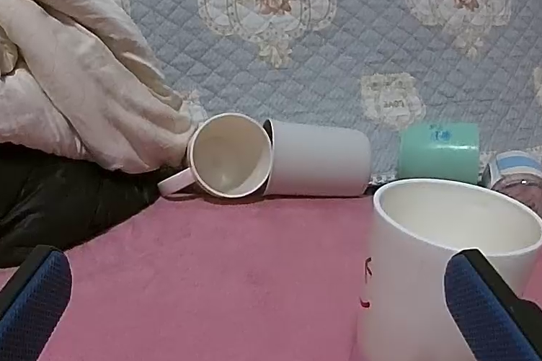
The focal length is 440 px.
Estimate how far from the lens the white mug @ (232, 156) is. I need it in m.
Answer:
0.442 meters.
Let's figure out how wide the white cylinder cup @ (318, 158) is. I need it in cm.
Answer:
7.3 centimeters.
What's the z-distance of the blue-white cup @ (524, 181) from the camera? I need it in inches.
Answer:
14.7 inches.
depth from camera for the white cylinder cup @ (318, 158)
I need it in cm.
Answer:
44.3 centimeters.
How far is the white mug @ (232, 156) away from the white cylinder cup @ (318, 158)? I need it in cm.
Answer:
8.7 centimeters.
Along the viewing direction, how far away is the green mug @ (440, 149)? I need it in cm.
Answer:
44.1 centimeters.
